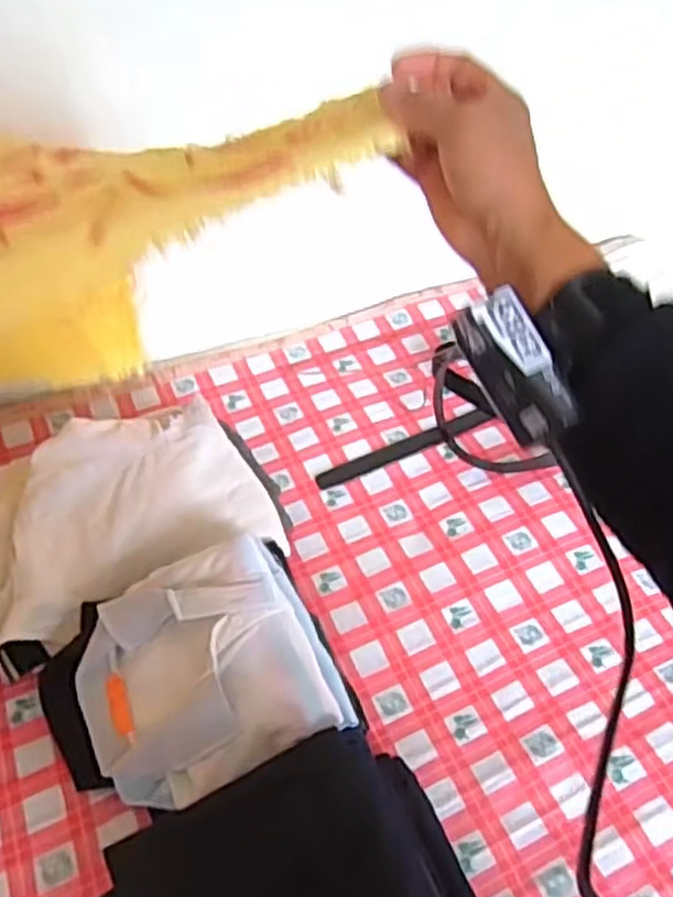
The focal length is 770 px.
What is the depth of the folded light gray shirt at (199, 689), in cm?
85.9
